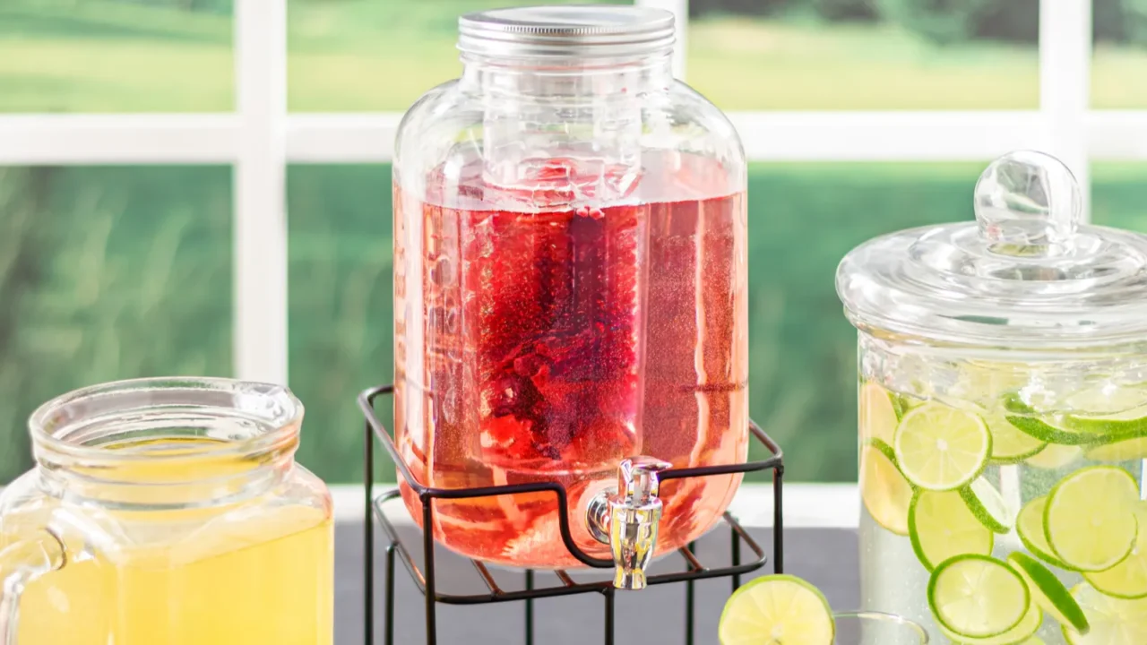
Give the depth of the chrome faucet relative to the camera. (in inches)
Roughly 40.1 inches
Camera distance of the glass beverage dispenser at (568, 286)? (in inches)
Roughly 40.7 inches
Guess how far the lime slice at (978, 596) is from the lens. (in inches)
Roughly 41.9 inches
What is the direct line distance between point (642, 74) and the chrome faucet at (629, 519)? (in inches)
Roughly 8.5 inches
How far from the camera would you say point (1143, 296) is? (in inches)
Roughly 40.9 inches
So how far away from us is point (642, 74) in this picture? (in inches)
Roughly 42.1 inches
